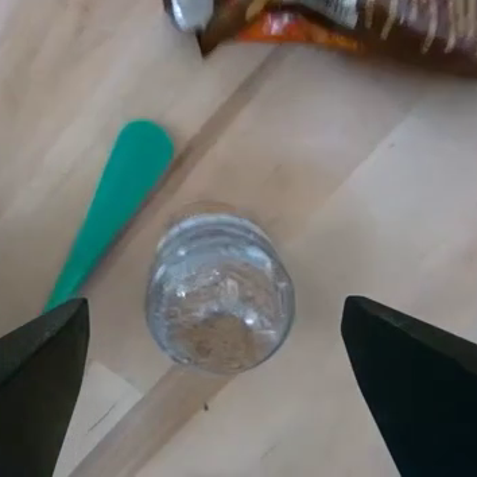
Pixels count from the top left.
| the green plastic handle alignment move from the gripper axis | left: 2.2 cm, up: 3.2 cm |
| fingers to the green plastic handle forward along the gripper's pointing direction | 5.5 cm |
